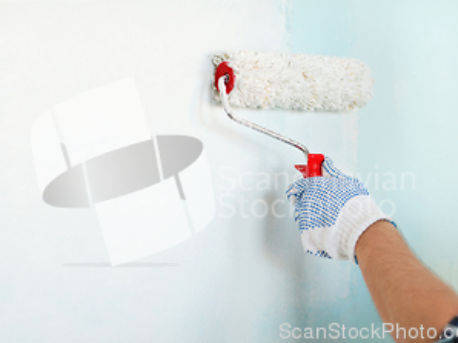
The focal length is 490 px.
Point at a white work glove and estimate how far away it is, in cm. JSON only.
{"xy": [332, 213], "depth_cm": 65.8}
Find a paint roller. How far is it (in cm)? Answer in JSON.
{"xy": [291, 88], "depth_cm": 72.2}
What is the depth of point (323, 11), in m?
0.76
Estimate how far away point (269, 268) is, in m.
0.75
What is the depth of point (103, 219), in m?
0.67
